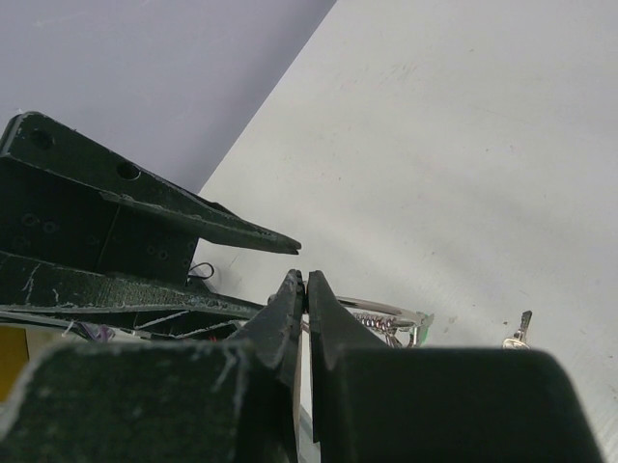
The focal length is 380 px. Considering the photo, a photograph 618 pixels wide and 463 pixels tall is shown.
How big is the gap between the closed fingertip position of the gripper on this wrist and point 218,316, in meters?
0.059

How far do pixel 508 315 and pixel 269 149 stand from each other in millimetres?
483

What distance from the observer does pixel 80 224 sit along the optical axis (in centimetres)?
15.5

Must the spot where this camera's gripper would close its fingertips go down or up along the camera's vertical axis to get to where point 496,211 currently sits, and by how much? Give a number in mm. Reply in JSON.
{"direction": "up", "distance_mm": 43}

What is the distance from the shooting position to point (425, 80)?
1.811 ft

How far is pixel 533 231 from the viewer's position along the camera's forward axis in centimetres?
39.8

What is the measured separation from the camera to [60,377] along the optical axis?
0.032m

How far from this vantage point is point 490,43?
0.512 metres

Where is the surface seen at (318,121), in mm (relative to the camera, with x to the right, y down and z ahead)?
(13, -196, 651)

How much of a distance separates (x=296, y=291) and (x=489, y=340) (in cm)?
34.1

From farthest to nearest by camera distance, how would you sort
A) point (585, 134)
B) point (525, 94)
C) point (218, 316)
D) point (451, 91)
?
1. point (451, 91)
2. point (525, 94)
3. point (585, 134)
4. point (218, 316)

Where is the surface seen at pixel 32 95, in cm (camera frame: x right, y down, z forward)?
(-43.4, -21.8, 58.1)

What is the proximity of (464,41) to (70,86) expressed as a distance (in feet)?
2.029

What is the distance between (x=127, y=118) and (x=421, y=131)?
51.6 cm

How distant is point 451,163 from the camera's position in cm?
48.1

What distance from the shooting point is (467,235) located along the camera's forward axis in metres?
0.436

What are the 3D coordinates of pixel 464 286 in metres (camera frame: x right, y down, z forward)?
(0.172, 0.059, 0.417)

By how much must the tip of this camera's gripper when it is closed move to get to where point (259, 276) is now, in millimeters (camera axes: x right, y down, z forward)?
(-80, 49, 447)

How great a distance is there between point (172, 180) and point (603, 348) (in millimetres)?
751

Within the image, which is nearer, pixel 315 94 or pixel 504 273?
pixel 504 273

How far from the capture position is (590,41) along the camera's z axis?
43.7cm

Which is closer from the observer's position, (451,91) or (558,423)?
(558,423)

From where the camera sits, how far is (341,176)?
576 mm

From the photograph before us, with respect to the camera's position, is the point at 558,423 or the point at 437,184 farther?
the point at 437,184

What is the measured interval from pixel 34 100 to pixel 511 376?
0.748 metres

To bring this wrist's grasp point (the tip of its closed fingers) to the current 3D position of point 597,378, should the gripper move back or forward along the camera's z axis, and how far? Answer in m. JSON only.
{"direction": "forward", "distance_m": 0.178}

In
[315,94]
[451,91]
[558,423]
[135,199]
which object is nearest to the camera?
[558,423]
